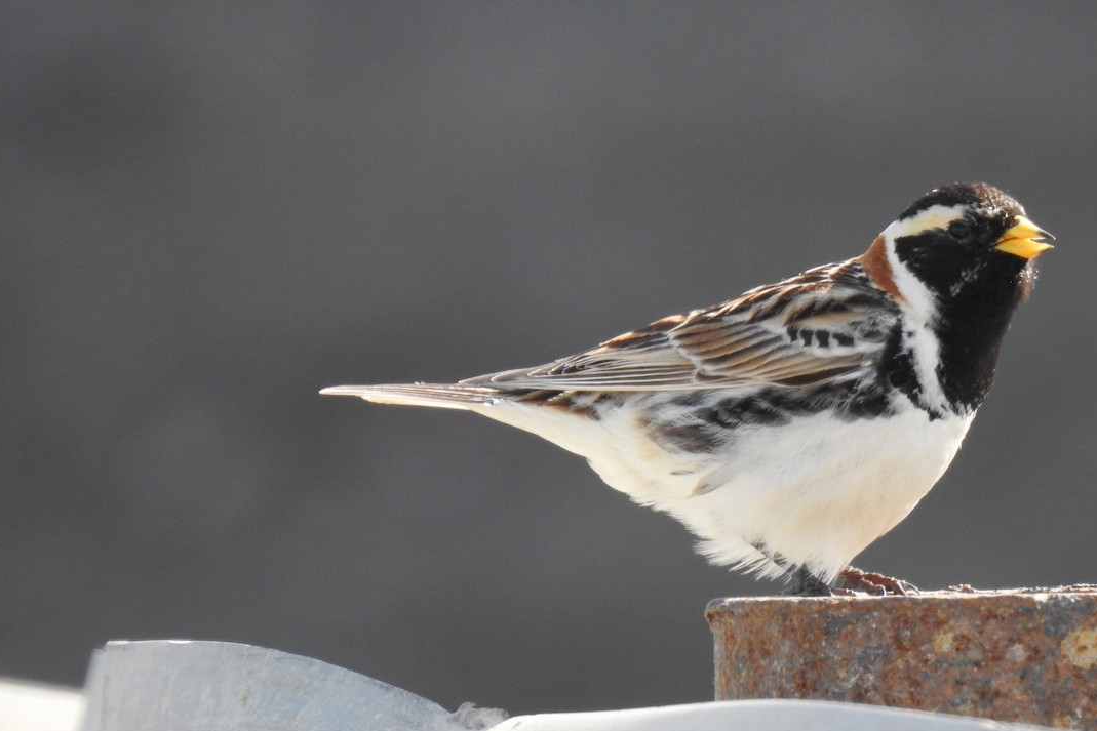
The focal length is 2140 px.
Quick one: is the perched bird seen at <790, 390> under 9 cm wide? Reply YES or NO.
YES
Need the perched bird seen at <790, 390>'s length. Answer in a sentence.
The real-world length of the perched bird seen at <790, 390> comes to approximately 14.0 cm.
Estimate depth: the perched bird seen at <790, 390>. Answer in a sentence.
In camera coordinates, the perched bird seen at <790, 390> has a depth of 41.5 cm.
